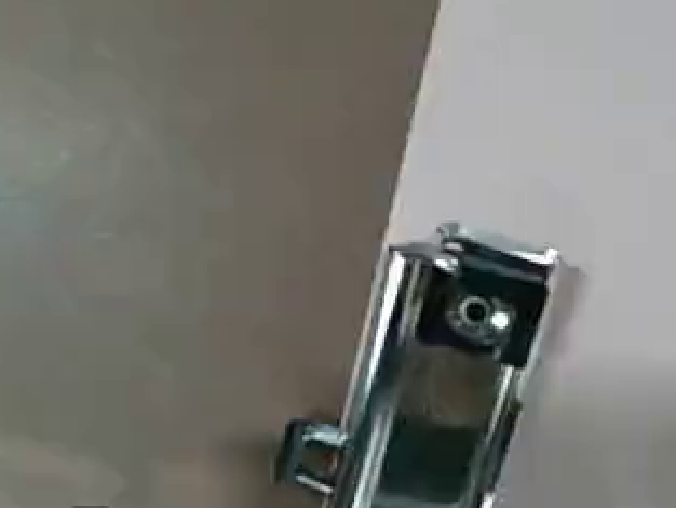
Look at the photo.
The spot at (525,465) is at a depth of 15.2 centimetres.
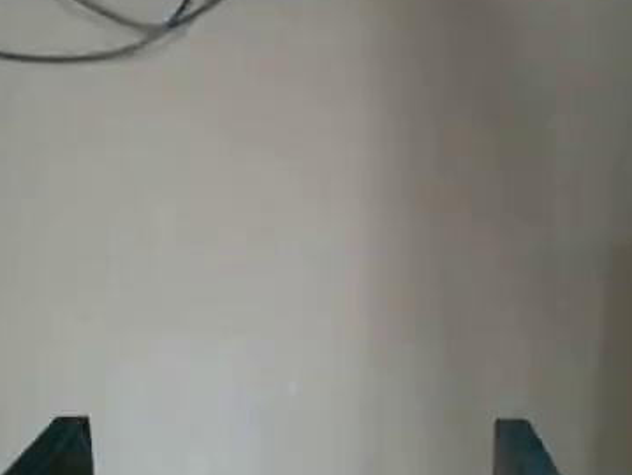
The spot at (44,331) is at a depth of 63.8 centimetres.
